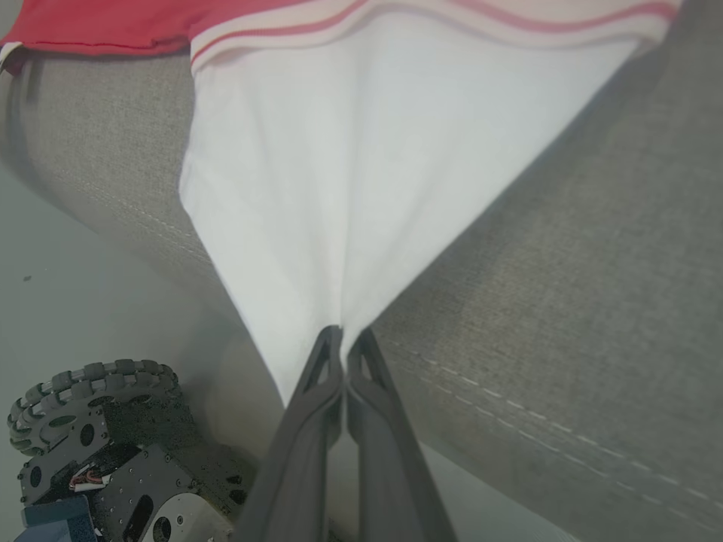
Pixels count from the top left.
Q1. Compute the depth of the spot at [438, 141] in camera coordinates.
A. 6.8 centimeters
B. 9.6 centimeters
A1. B. 9.6 centimeters

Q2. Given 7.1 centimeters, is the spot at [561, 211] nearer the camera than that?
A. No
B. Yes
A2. A. No

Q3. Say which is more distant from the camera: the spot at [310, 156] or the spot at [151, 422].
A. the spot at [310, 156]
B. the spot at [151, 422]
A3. B. the spot at [151, 422]

